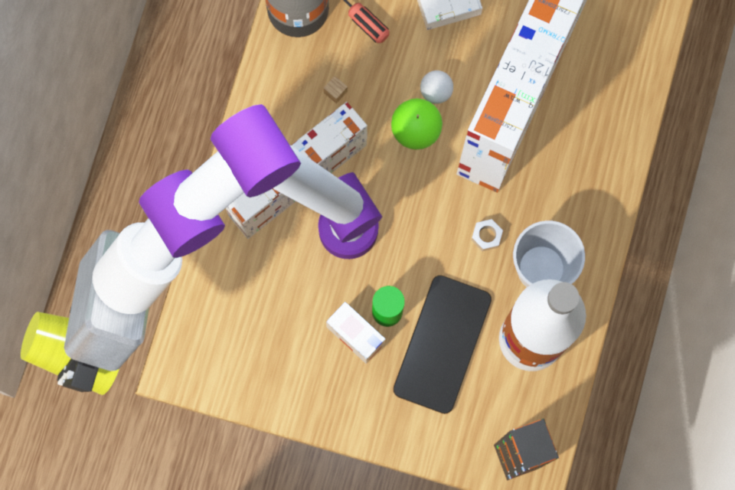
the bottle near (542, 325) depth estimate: 1.7 meters.
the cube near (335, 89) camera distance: 1.9 meters.
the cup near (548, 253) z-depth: 1.9 meters.
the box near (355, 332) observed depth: 1.8 meters.
